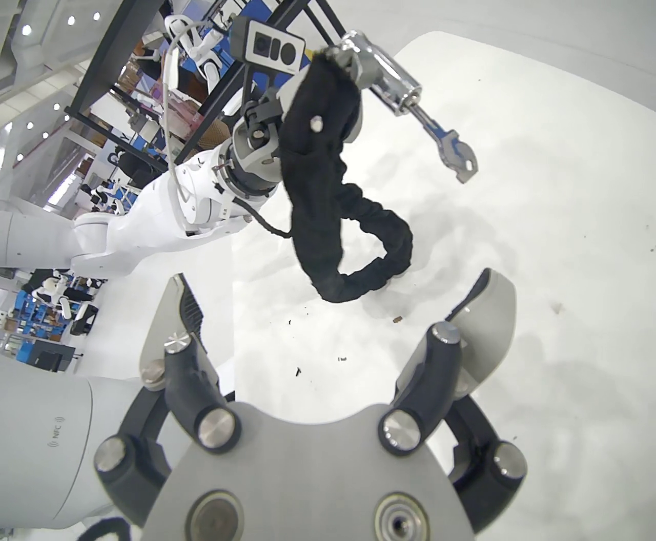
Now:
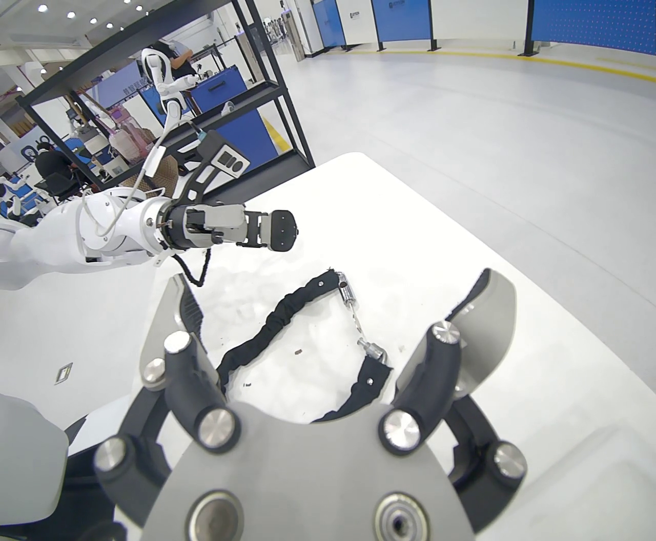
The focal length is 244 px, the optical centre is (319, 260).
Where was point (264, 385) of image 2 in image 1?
[360, 359]
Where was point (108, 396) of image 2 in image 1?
[231, 348]
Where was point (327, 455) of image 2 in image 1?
on the gripper
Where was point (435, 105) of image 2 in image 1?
out of view
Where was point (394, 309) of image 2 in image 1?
[532, 251]
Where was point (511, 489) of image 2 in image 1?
on the gripper
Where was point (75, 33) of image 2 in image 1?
[104, 31]
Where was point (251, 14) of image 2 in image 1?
out of view
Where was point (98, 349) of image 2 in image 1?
[214, 311]
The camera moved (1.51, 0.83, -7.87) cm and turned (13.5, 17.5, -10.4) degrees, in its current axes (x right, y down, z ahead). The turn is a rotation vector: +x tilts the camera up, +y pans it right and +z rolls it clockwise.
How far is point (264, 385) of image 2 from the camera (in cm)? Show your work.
In image 1: (360, 359)
Lens distortion: small
Corrected for the turn = (360, 359) rotated by (-13.5, -17.5, 10.4) degrees = (258, 435)
Disparity in y = 435 − 385 = 50 px
Pixels from centre = 435 − 260 = 175 px
Depth = (focal length × move down − pixels from centre × move ahead) ÷ disparity = (244 × 0.83 − 175 × (-7.87)) ÷ 50 = (202.52 − (-1377.25)) ÷ 50 = 1579.77 ÷ 50 = 31.6 cm
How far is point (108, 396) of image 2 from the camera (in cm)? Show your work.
In image 1: (231, 348)
Lens distortion: too large to triangulate
Depth by eye ≈ 119.0 cm
